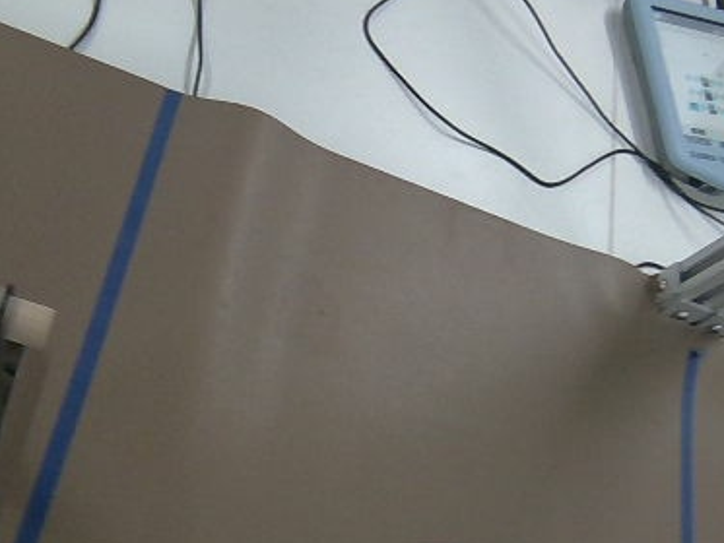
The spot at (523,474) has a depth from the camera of 0.541 m.
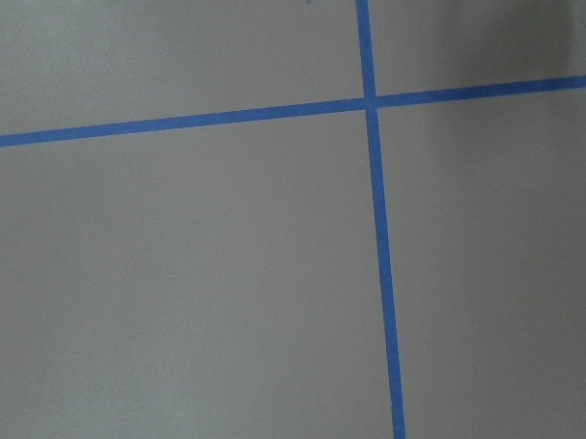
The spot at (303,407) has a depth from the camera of 0.392 m.
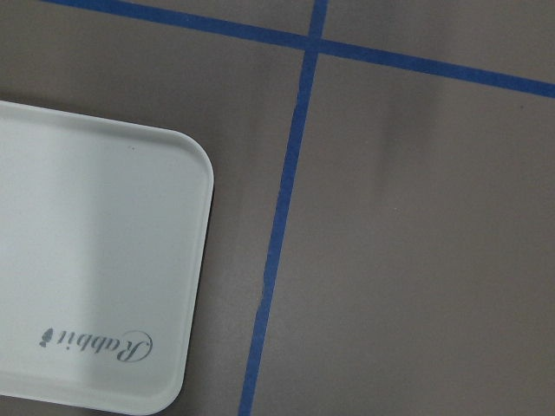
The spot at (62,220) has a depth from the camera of 0.306 m.
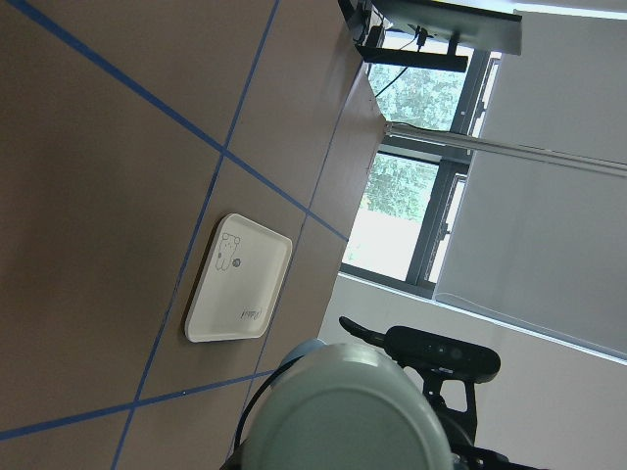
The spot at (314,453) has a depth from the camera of 0.172 m.
